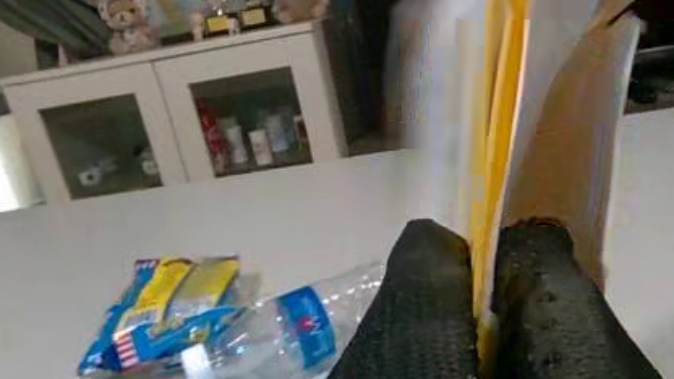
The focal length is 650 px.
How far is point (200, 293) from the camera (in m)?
0.519
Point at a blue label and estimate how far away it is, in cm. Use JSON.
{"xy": [308, 323], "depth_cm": 43.3}
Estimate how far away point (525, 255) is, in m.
0.084
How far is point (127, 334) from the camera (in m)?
0.462
